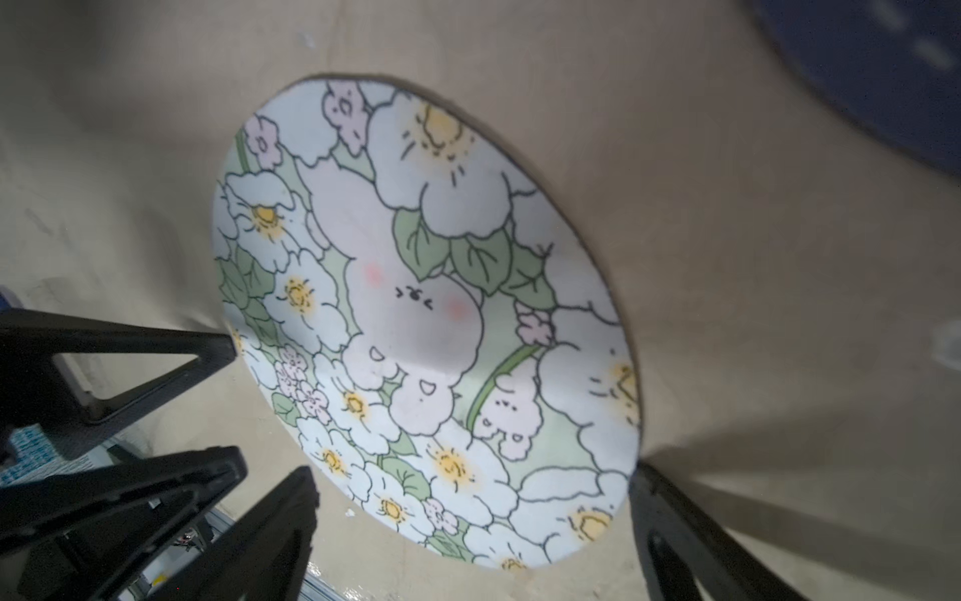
1. If the hand keeps moving straight where it points, how far until the fingertips are level with the flower coaster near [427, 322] in millimetres? Return JSON.
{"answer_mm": 22}
2. how far left or right do the fingers have to go to be in line with the flower coaster
I need it in millimetres. Return JSON. Count right as positive.
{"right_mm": -15}
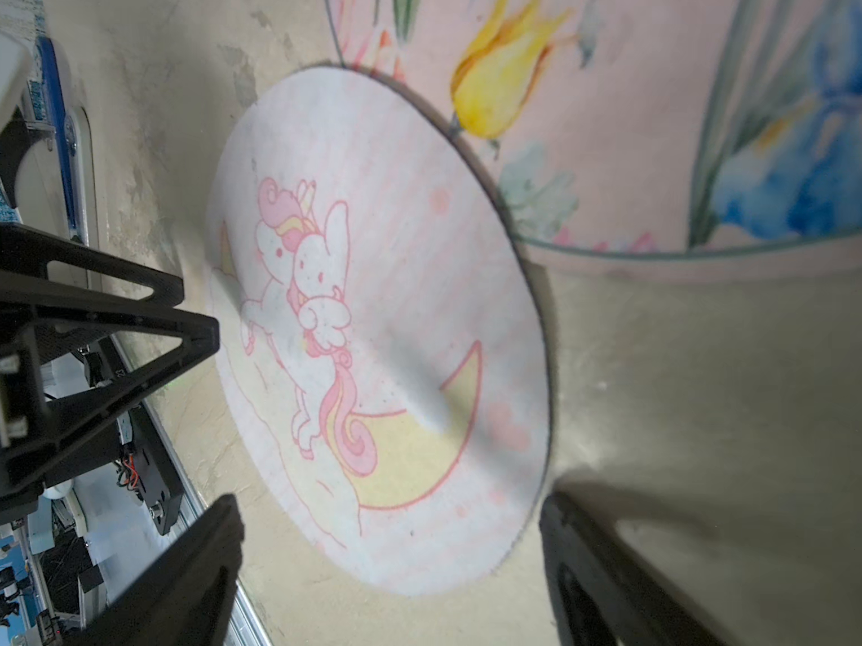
3. If the hand keeps moving straight where it points, how far until the fingertips are level with the pink unicorn coaster near [380, 332] in millimetres? Return JSON.
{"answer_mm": 48}
4. how far left or right do the fingers have to go to be in line with the pink unicorn coaster near [380, 332]
I need it in millimetres. Return JSON. Count right as positive.
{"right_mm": -5}
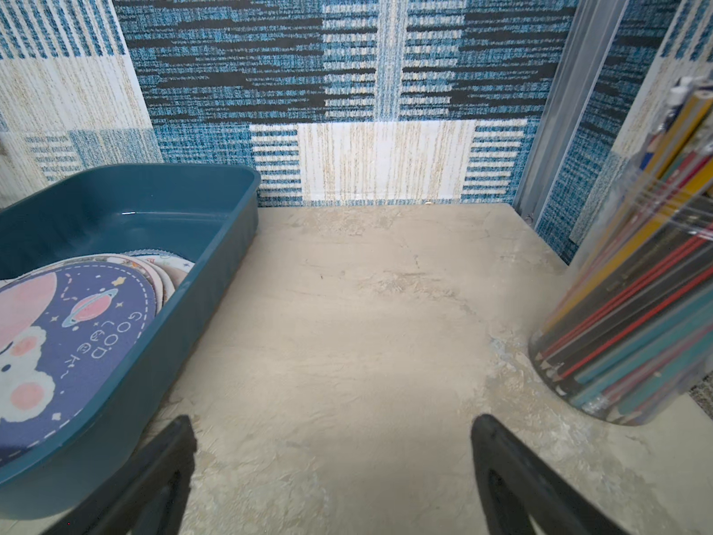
5. If the hand keeps moving straight where it points, how far until the fingertips are level with the coasters near [26, 347] in millimetres? Return JSON.
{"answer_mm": 109}
6. how far left or right do the fingers have to go to be in line with the coasters near [26, 347]
I need it in millimetres. Return JSON. Count right as positive.
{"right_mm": -228}
